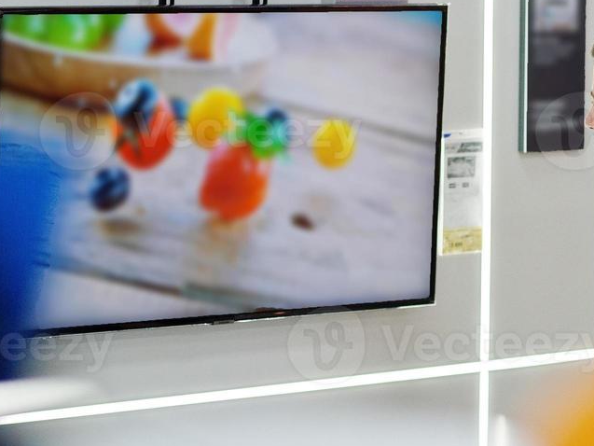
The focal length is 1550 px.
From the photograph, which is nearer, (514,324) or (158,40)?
(158,40)

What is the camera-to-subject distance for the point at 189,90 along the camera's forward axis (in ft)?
12.4

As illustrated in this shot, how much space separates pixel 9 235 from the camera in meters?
3.68

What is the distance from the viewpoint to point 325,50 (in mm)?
3893

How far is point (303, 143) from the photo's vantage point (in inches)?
154

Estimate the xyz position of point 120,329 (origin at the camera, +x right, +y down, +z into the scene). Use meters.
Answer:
(-0.43, 0.26, 3.84)

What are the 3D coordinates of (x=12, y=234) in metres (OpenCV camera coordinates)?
(-0.66, 0.03, 3.69)

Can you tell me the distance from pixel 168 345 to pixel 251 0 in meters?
0.91

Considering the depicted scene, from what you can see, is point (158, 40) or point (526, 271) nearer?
point (158, 40)

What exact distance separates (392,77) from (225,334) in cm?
79

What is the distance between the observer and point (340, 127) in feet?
13.0

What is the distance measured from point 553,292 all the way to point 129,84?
4.78 feet

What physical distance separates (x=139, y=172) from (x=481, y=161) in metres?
1.02

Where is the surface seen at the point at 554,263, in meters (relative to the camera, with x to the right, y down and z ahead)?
(0.74, 0.12, 4.43)

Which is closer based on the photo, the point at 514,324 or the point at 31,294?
the point at 31,294

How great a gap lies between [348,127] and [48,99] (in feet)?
2.58

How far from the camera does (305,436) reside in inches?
159

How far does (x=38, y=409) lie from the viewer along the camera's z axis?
12.9 ft

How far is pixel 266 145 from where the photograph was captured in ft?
12.8

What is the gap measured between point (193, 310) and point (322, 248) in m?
0.37

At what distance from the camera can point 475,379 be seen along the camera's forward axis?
4.37m
